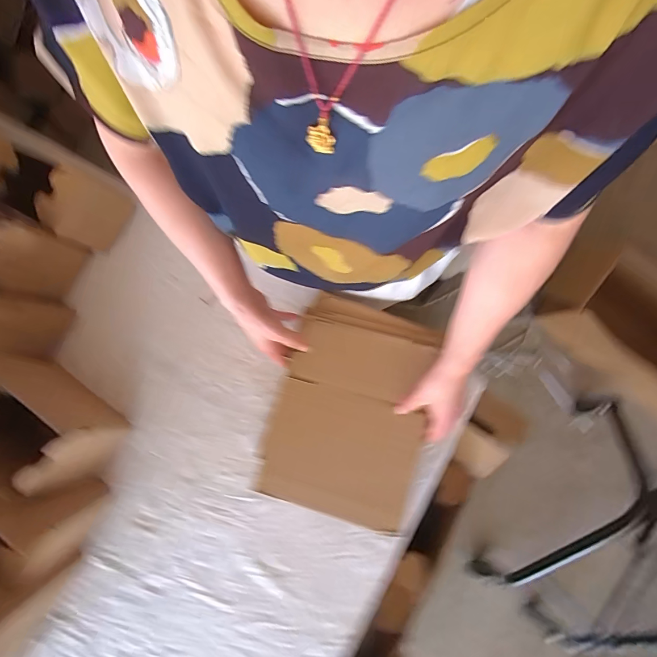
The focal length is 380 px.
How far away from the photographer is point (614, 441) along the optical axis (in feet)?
4.260

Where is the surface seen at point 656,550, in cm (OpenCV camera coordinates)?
(72.7, 49.1, 89.4)

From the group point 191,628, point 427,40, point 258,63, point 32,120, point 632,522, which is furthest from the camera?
point 32,120

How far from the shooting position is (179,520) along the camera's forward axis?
0.638 metres

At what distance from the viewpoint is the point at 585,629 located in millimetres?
1101

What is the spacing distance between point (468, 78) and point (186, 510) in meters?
0.698

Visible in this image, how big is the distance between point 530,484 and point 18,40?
2.203m

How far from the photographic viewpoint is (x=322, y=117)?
216 millimetres

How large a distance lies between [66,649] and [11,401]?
0.424 meters

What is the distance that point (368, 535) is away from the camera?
0.617 metres

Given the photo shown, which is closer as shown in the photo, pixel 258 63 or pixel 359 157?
pixel 258 63

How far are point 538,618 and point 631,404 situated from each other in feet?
2.369

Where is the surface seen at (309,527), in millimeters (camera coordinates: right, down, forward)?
(-33, 325, 633)

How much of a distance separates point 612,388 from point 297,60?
5.021ft

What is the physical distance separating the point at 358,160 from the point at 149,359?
55.8cm

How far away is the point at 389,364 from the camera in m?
0.693

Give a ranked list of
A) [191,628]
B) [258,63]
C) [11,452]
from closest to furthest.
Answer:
[258,63] < [11,452] < [191,628]

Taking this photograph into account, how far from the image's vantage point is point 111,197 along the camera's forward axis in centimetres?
60.5

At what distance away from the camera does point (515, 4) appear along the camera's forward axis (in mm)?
154

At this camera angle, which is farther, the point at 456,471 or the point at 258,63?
the point at 456,471

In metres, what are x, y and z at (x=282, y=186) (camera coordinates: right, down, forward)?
(-0.035, -0.107, 0.276)

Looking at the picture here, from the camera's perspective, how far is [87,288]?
692 mm
